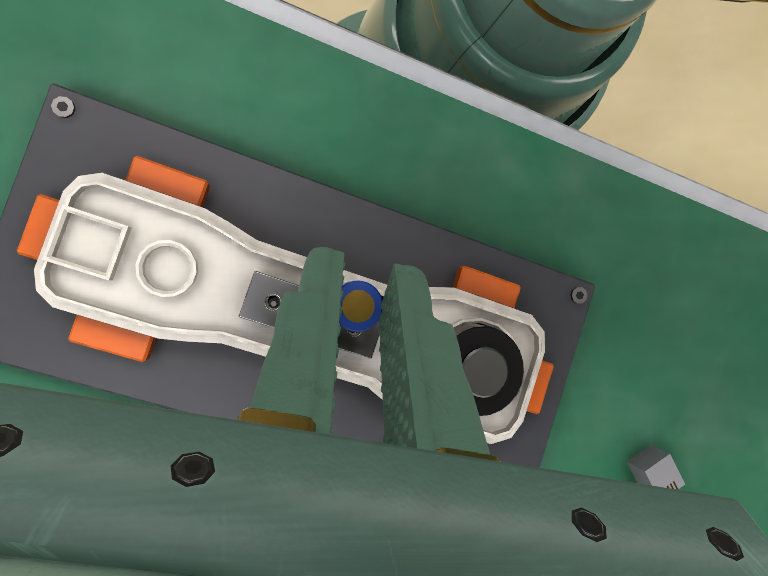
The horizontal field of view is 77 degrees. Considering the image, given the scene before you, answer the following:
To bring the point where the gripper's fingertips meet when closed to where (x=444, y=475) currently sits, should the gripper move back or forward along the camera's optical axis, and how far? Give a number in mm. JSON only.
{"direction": "back", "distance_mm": 88}

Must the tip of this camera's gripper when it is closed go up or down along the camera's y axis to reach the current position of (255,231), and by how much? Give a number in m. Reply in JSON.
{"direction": "up", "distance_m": 0.023}

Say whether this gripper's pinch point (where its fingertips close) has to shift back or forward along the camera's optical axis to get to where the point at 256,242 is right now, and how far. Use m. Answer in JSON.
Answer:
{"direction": "forward", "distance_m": 0.036}

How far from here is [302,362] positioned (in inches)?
3.77

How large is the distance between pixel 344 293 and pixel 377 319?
0.043 ft

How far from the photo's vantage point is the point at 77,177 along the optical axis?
177 millimetres

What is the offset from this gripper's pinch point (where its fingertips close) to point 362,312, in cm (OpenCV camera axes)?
(0.0, 0.9, -0.3)

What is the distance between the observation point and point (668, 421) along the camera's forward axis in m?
0.255

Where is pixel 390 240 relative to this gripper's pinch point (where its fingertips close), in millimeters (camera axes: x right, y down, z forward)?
(10, -20, 62)

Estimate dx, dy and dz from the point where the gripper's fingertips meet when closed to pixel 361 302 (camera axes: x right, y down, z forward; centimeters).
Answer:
(0.0, 0.6, -0.3)

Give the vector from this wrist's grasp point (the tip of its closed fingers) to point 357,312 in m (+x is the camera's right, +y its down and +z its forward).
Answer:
(-0.001, 0.009, -0.003)

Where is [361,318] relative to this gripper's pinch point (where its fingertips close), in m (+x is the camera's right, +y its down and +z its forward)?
(0.000, 0.011, -0.003)

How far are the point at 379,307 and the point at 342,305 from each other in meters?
0.012

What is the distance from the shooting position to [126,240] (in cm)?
17.9

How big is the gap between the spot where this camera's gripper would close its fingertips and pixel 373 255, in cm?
6.2

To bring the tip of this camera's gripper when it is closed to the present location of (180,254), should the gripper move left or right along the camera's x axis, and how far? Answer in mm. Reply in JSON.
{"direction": "left", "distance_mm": 70}

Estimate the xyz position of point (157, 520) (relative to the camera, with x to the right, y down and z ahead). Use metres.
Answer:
(-0.023, 0.024, 0.050)

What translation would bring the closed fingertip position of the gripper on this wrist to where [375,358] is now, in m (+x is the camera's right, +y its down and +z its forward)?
(0.003, 0.030, 0.045)

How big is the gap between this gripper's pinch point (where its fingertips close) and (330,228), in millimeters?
64

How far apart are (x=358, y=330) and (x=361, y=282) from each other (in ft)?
0.049
